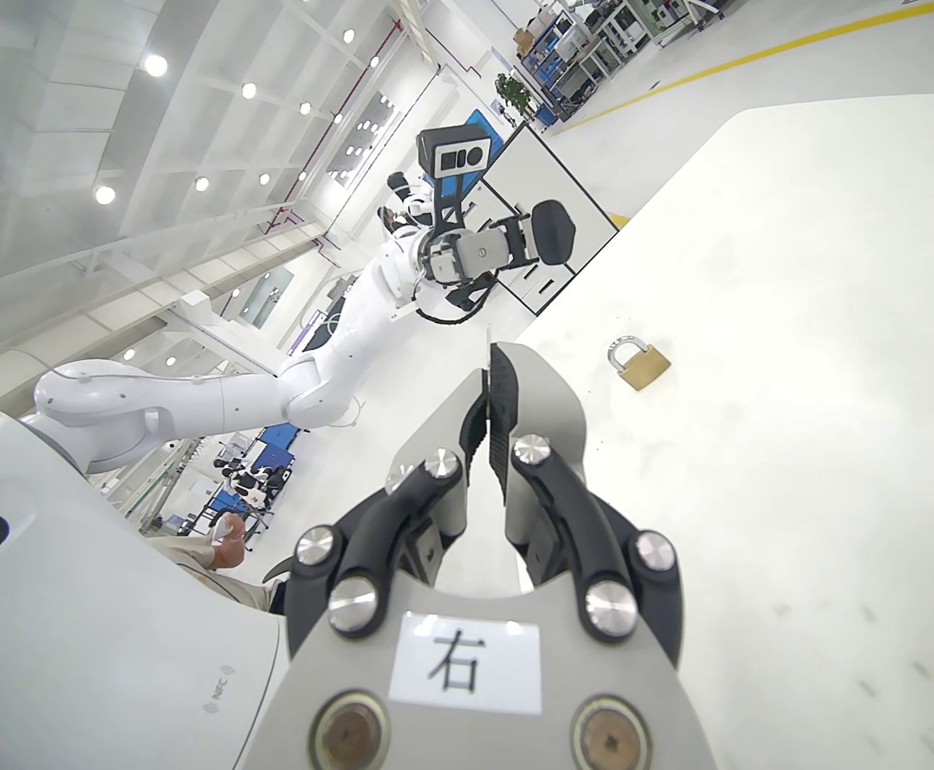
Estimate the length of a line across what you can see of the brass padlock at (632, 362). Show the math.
True size ≈ 4.5 cm
Edge pixels: (620, 375), (651, 344)
Size in the image = sqrt((651 - 620)^2 + (375 - 344)^2) = 44 px
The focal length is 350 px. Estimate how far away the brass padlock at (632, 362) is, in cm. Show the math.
Depth = focal length * true size / size in the image = 350 * 4.5 / 44 = 35.8 cm
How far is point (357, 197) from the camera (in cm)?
579.7
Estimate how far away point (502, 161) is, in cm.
220.3
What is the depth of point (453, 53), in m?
5.277
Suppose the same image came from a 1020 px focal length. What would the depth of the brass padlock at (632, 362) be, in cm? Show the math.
Depth = focal length * true size / size in the image = 1020 * 4.5 / 44 = 104.3 cm
